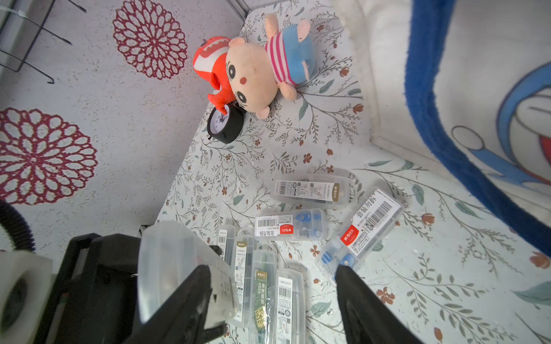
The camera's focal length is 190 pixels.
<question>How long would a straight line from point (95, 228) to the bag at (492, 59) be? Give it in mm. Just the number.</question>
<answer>802</answer>
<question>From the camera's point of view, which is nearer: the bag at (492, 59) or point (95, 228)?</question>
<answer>bag at (492, 59)</answer>
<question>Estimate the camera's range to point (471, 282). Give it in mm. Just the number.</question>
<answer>185</answer>
